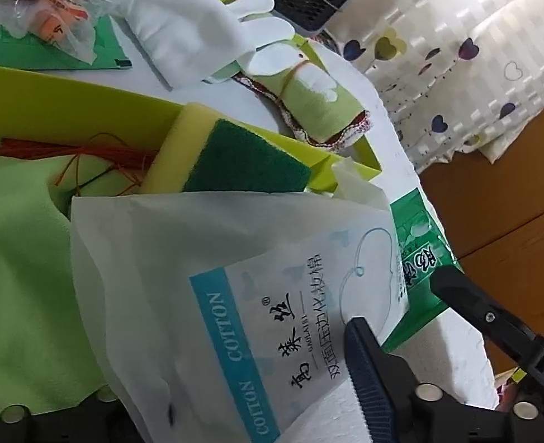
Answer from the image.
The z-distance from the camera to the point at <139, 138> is 12 centimetres.
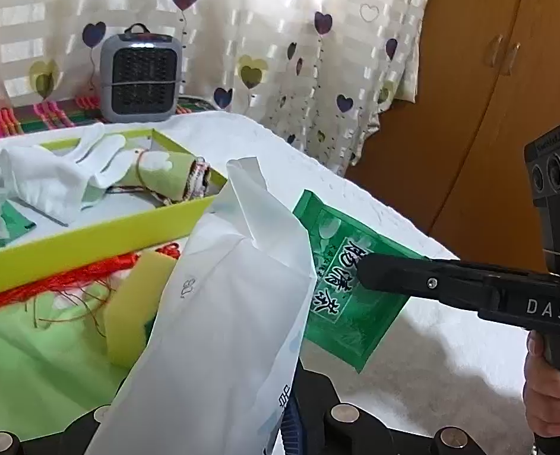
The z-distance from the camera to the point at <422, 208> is 109 centimetres.
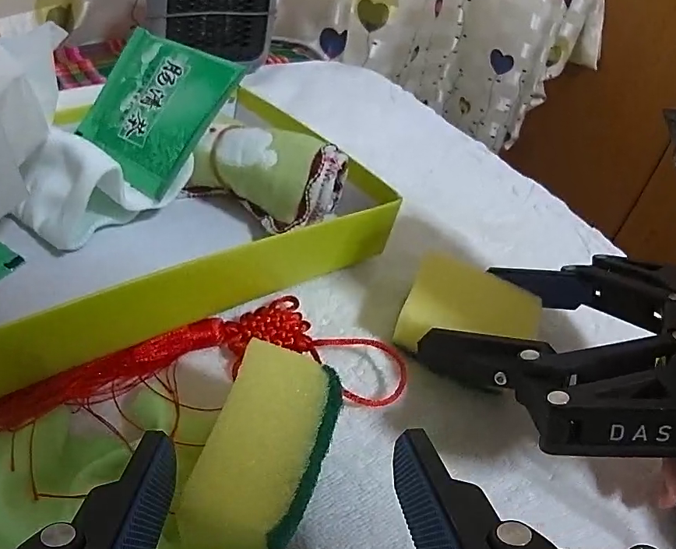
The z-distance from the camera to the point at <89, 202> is 18 centimetres.
